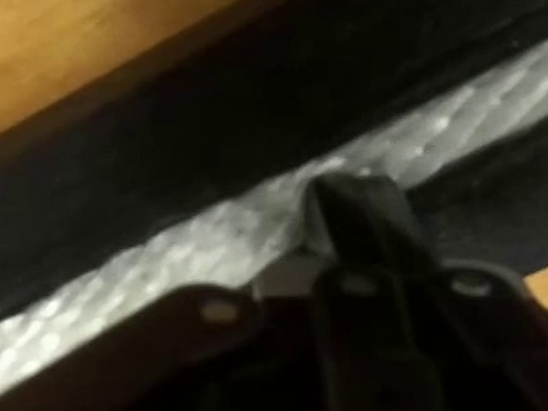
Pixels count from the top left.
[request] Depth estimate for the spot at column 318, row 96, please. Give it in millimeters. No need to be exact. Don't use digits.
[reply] One hundred sixty millimetres.
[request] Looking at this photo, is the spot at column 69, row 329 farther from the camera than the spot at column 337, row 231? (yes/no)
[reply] Yes.
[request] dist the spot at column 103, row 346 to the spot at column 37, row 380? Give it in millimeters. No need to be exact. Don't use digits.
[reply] Nine millimetres.
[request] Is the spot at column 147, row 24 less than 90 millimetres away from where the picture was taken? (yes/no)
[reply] No.
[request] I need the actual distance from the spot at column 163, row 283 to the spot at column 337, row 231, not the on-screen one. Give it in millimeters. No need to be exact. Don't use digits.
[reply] Forty millimetres.
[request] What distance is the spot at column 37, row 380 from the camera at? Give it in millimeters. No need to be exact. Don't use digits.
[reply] One hundred six millimetres.
